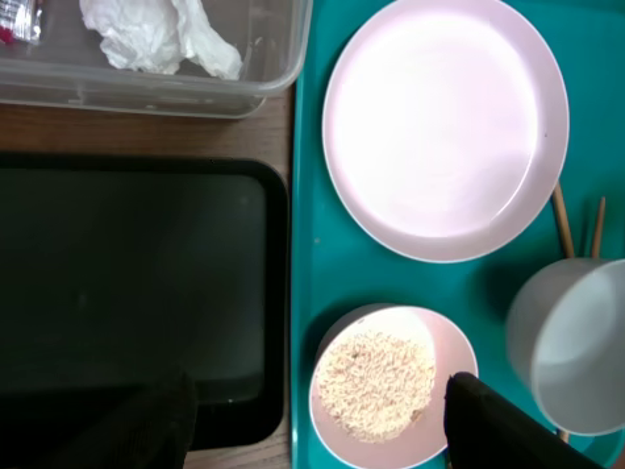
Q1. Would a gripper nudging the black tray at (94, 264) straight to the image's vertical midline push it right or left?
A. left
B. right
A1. B.

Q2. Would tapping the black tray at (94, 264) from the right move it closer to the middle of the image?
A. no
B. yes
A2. A.

